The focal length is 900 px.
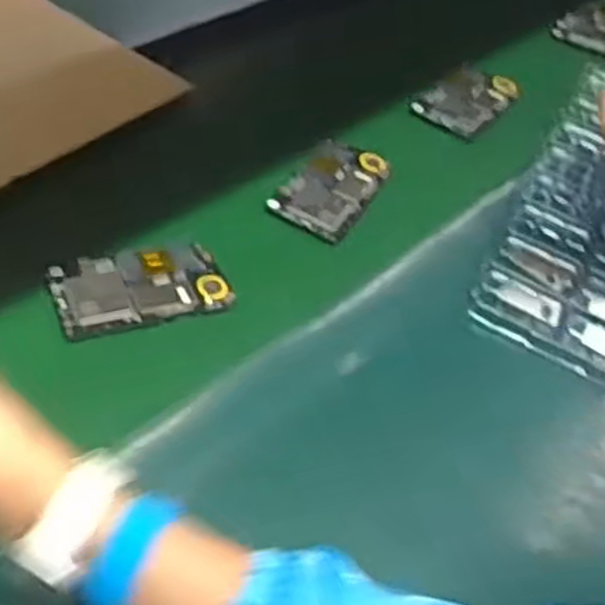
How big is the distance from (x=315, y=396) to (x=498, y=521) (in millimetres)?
136

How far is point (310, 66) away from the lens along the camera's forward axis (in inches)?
46.53

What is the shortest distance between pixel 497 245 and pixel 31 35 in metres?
0.444

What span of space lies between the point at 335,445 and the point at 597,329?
21.0 cm

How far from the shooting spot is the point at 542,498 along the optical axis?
2.011ft

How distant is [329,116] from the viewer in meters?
1.190

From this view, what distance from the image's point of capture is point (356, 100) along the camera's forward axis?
3.720 ft

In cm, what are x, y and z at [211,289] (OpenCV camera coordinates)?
(-6.6, -1.0, 64.4)

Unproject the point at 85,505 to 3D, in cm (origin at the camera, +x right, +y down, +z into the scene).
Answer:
(-9.7, 9.0, 40.4)

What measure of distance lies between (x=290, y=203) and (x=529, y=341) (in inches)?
7.95

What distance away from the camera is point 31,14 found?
2.633 ft

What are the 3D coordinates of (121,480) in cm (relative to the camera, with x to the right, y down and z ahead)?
(-8.5, 8.1, 42.1)

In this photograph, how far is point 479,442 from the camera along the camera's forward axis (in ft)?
2.061

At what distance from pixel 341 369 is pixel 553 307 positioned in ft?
0.549

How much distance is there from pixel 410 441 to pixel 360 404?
0.129 ft

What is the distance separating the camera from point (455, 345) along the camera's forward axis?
2.161 feet

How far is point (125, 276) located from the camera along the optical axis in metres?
0.644

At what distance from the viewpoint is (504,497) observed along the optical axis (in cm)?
61.7
